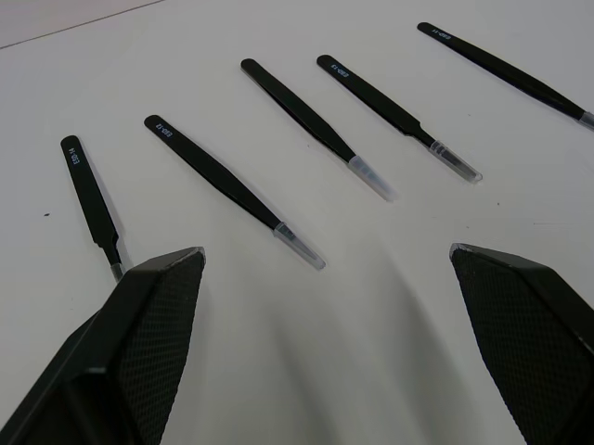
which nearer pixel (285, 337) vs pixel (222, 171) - pixel (285, 337)
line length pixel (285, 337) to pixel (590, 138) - 6 inches
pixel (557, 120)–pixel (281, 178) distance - 5 inches
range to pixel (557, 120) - 7 inches
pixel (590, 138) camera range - 6 inches
